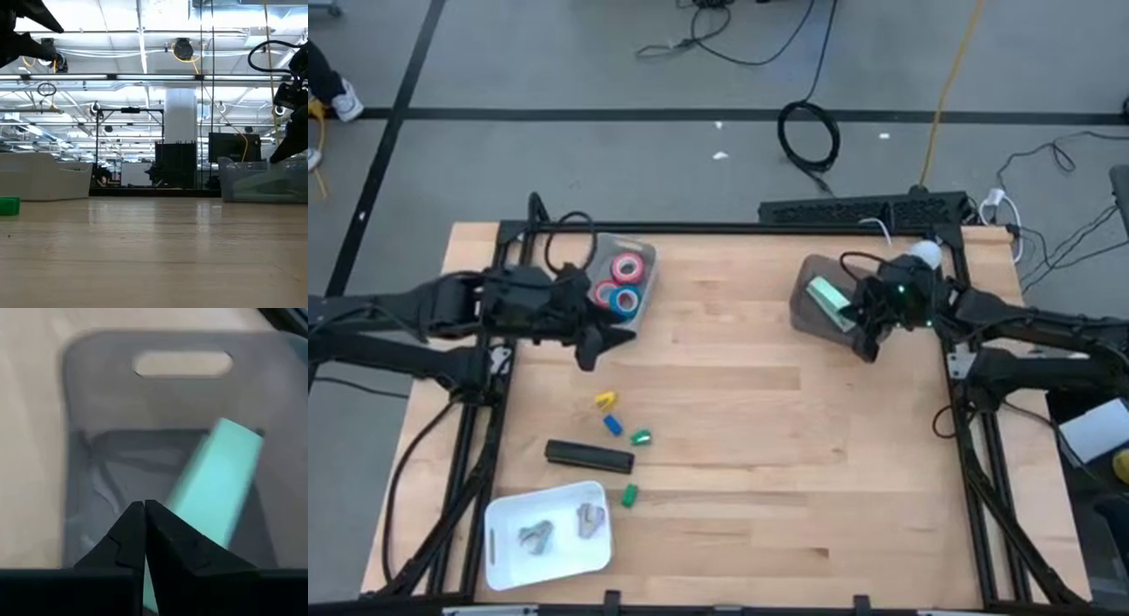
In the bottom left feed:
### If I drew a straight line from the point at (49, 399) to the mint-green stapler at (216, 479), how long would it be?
14.8 centimetres

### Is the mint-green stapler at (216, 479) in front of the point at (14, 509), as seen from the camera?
yes

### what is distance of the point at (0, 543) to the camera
16.1 centimetres

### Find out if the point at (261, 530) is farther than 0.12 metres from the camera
yes

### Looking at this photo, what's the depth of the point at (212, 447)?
16.0 centimetres

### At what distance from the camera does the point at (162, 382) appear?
18.0 centimetres

